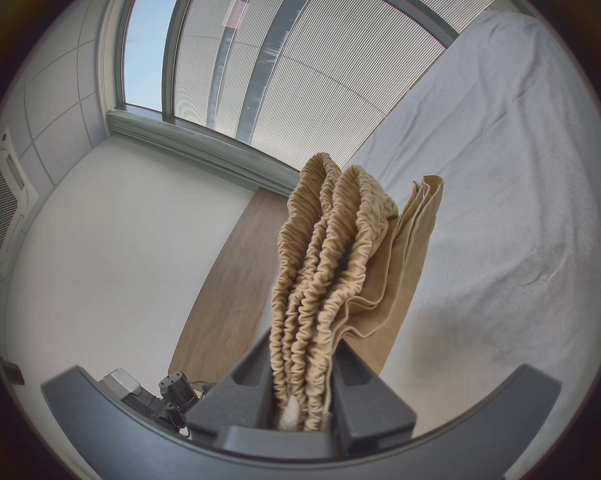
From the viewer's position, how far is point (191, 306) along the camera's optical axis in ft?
2.657

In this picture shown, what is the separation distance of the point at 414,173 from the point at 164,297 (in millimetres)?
1307

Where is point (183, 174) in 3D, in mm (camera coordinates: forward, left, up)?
(1190, 1029, 578)

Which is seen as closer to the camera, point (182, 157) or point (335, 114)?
point (335, 114)

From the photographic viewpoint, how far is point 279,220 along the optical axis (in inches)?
50.61

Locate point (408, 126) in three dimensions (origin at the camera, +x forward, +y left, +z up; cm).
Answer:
(47.8, -42.5, 44.6)

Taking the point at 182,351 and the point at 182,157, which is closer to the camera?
the point at 182,351

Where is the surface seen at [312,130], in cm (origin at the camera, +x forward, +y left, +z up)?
(100.0, -8.6, 76.7)

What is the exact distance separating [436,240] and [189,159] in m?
1.755

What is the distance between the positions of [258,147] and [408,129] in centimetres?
111.3

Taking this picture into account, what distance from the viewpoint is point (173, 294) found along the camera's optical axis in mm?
794

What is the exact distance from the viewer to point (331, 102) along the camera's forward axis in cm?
82.1

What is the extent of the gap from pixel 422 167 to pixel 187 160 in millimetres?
1710

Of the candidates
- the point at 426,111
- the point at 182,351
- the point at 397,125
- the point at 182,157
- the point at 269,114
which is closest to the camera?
the point at 426,111

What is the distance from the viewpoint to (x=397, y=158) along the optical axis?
1.580 ft

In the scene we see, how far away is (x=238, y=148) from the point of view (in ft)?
3.641

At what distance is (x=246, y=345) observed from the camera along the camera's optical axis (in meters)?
0.797

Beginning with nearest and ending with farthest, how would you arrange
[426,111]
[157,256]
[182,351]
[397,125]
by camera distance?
[426,111], [397,125], [182,351], [157,256]

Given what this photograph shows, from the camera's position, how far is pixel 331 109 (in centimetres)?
86.1

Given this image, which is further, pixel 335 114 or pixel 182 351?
pixel 335 114

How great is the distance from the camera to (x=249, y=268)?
3.355 feet

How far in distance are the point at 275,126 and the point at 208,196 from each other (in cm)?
76.3

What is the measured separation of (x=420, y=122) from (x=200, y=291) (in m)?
1.319
